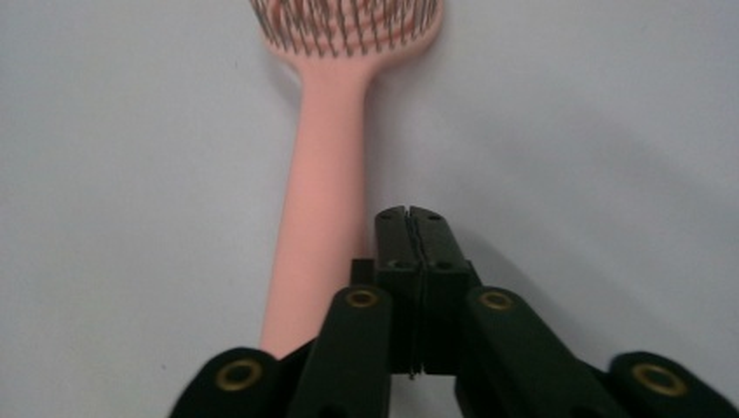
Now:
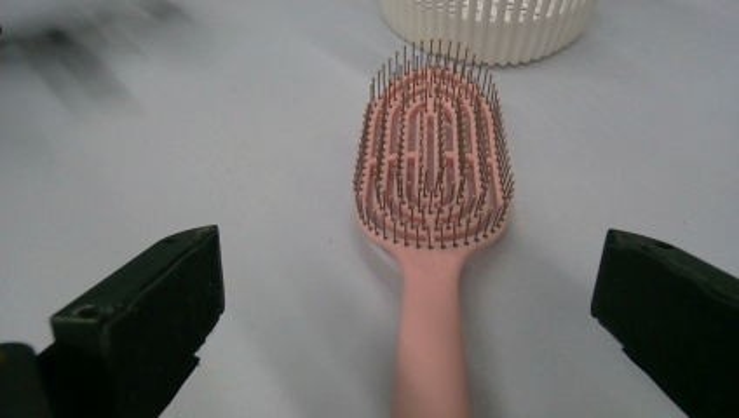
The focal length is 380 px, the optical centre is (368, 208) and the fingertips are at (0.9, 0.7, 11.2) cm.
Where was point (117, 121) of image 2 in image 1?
out of view
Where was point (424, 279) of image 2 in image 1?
[324, 89]
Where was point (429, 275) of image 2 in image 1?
[330, 85]
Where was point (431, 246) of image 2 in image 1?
[336, 54]
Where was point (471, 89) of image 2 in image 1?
out of view
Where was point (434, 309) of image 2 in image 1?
[333, 119]
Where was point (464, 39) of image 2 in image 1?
out of view
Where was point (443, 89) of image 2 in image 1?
out of view
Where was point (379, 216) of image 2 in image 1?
[283, 28]
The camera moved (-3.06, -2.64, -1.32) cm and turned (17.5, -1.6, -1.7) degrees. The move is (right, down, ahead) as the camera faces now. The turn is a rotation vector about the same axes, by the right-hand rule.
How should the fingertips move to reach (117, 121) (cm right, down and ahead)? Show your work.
Match in image 1: out of view, so can't triangulate
Depth by eye ≈ 25.2 cm
Right of the camera ≈ -16.8 cm
Down from the camera ≈ -5.9 cm
From the fingertips = (right, down, depth) − fingertips = (-16.8, -5.9, 25.2) − (0.9, 0.7, 11.2) = (-17.7, -6.6, 14.0) cm
Between the fingers? no
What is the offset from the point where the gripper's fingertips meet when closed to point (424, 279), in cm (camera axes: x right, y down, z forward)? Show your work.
Match in image 1: (324, 89)
Lens distortion: small
With the camera's turn undone = (324, 89) rotated by (-17.5, 1.6, 1.7) degrees = (338, 208)
Shift in x = 338 − 424 = -86 px
Pixels from centre = 338 − 368 = -30 px
Depth = (focal length × move right − pixels from centre × move ahead) / shift = (380 × (-3.06) − (-30) × (-1.32)) / (-86) = (-1162.8 − 39.6) / (-86) = -1202.4 / (-86) = 14.0 cm
Right of the camera = (x − centre x) × depth / focal length = (424 − 368) × 14.0 / 380 = 2.1 cm
Down from the camera = (y − centre y) × depth / focal length = (279 − 208) × 14.0 / 380 = 2.6 cm
From the fingertips = (right, down, depth) − fingertips = (2.1, 2.6, 14.0) − (0.9, 0.7, 11.2) = (1.2, 1.9, 2.8) cm
Between the fingers? no
